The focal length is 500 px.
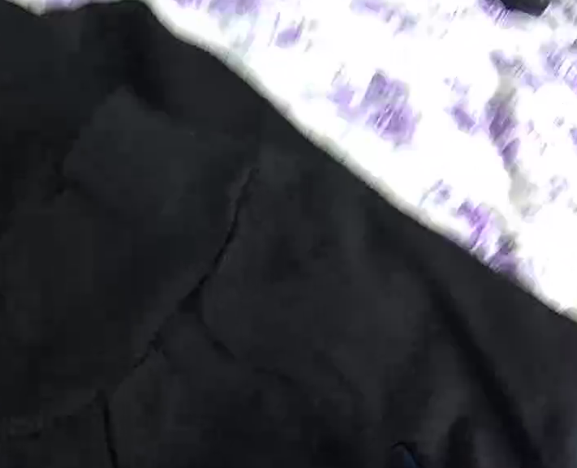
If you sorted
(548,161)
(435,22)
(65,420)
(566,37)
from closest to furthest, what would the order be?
(65,420) < (548,161) < (435,22) < (566,37)

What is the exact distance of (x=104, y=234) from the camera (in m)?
0.123

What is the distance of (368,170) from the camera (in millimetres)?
187

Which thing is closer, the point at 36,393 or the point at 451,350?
the point at 36,393

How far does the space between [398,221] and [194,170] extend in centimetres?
6.5

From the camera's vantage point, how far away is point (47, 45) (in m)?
0.170

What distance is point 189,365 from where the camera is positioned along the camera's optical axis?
111 millimetres

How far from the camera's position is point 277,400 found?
0.372 feet

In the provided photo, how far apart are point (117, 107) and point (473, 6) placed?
0.322m

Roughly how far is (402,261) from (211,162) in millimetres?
63

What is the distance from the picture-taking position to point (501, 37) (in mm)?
330

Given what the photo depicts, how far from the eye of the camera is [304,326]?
0.126m

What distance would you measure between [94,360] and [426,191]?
5.41 inches

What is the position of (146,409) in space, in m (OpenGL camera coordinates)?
(-0.031, -0.039, -0.103)

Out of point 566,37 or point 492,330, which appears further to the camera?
point 566,37

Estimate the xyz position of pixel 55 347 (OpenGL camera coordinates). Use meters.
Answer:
(-0.053, -0.026, -0.103)

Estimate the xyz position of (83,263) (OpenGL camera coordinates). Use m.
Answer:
(-0.051, -0.007, -0.117)

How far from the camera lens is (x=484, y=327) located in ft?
0.465

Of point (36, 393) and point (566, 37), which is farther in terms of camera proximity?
point (566, 37)

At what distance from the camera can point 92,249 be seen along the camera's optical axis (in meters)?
0.120

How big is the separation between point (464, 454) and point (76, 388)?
3.95 inches

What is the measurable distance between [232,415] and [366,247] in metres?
0.063

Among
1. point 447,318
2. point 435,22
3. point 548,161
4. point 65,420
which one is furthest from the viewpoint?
point 435,22
